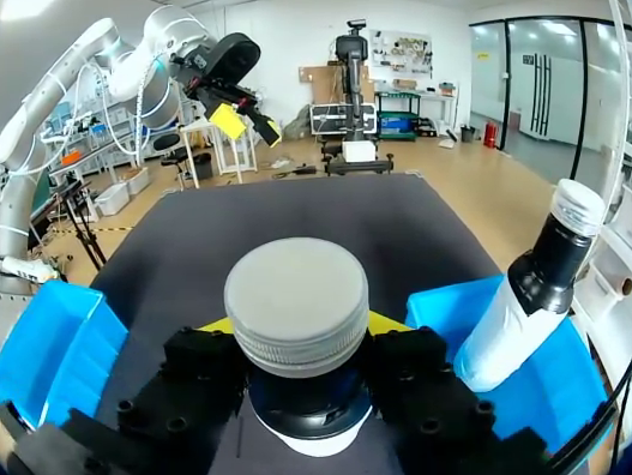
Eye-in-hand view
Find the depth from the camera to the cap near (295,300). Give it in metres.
approximately 0.062 m
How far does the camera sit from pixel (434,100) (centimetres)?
approximately 357.0 cm
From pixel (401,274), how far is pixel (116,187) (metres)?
approximately 3.131 m
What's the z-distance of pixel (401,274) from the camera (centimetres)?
approximately 33.5 cm
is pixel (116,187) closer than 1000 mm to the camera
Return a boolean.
false
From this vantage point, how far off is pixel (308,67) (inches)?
approximately 126.0 in
